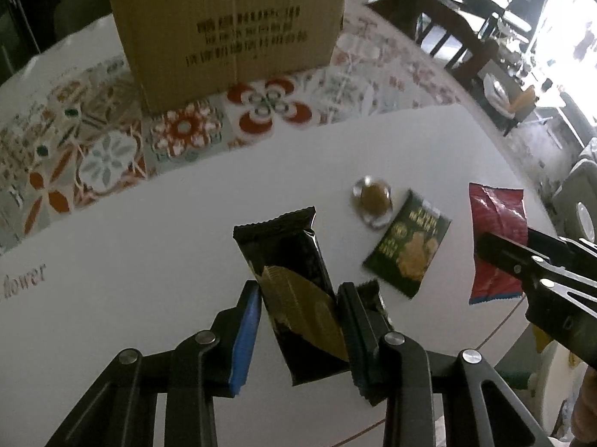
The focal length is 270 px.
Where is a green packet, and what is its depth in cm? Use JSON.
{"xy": [401, 259], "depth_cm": 19.5}
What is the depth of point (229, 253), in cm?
19.1
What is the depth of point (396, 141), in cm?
25.6
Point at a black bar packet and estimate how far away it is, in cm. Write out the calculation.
Position in the image: (279, 249)
Edge pixels: (265, 306), (332, 288)
Span in the image = sqrt((332 - 265)**2 + (306 - 288)**2) = 69 px
Physical span ~ 3.1 cm
Distance from the camera = focal length * physical span / span in the image = 270 * 3.1 / 69 = 12.1 cm
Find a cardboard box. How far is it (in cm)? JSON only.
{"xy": [205, 22], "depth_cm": 16.9}
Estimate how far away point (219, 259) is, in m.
0.189
